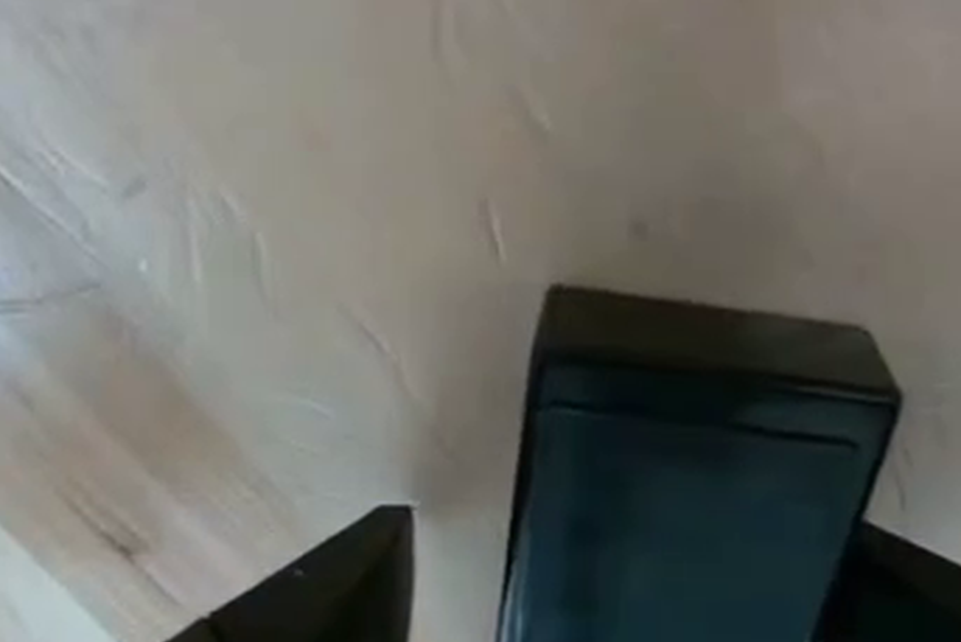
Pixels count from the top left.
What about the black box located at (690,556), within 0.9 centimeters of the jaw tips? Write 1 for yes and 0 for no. 0
